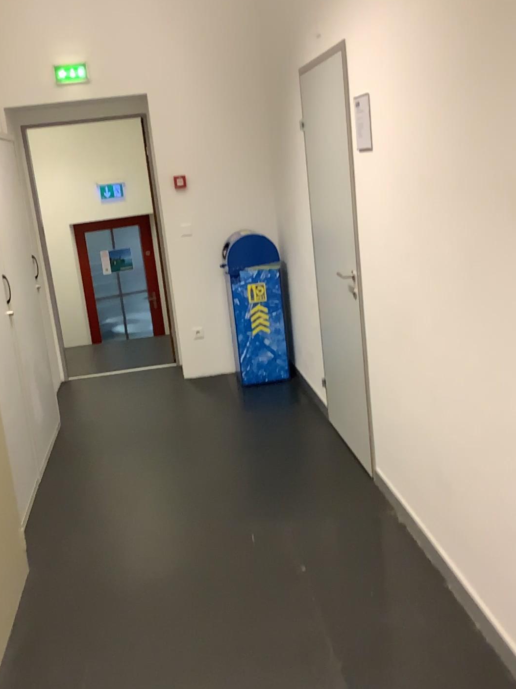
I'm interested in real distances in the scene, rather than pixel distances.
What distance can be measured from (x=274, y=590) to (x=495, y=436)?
3.79ft

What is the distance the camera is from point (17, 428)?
3882 mm

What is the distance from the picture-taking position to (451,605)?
9.04 ft

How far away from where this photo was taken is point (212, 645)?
266 centimetres

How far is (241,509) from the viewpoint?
3694 mm

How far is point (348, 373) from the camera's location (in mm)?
3946

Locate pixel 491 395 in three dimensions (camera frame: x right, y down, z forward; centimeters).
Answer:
(67, 15, 226)

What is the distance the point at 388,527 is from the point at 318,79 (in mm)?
2179

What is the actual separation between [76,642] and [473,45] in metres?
2.30

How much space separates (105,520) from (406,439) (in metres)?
1.48

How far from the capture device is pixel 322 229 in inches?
171

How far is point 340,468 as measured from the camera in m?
4.10

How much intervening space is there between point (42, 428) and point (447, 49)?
128 inches

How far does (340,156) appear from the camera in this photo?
3671 mm

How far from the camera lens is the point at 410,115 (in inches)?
103

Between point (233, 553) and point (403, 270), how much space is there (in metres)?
1.36

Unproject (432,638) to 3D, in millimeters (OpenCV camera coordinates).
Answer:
(576, 969, 2593)

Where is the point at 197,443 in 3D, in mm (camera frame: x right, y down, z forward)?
(-360, 588, 4633)
